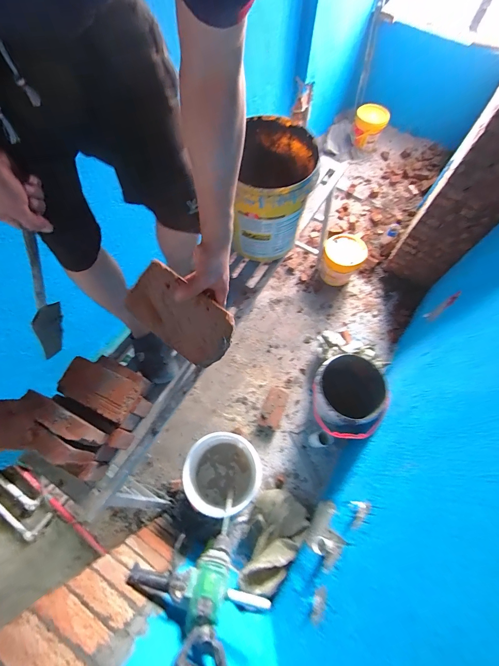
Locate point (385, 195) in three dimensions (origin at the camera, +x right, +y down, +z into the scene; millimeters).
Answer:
(1014, -1026, 2199)

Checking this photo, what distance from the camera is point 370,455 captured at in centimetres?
120.6

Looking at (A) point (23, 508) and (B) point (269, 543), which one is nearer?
(B) point (269, 543)

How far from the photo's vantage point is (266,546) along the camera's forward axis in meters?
1.279

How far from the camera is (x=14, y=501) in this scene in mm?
1423

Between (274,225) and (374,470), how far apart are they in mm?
972

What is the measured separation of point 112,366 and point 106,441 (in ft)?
0.643

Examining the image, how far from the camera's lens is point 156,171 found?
56.5cm

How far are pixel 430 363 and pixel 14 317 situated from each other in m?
1.675

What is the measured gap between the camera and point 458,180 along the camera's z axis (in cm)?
120.1

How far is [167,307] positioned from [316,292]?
155.3 cm

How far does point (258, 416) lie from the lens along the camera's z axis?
5.383 ft

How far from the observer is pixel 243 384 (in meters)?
1.684

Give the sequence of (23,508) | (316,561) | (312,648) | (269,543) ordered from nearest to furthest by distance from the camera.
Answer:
(312,648)
(316,561)
(269,543)
(23,508)

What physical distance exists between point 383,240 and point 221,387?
1468mm

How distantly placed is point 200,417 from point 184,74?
4.924 feet

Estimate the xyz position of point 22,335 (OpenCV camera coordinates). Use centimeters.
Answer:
(-89.5, 0.9, 116.5)

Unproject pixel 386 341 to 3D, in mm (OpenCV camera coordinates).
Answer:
(838, 49, 1802)

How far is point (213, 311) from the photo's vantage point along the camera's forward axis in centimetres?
49.6

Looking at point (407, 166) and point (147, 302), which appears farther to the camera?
point (407, 166)

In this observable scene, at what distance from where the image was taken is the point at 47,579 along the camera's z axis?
1.300 metres

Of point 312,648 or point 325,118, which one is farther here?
point 325,118

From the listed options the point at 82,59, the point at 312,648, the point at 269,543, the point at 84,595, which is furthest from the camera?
the point at 269,543
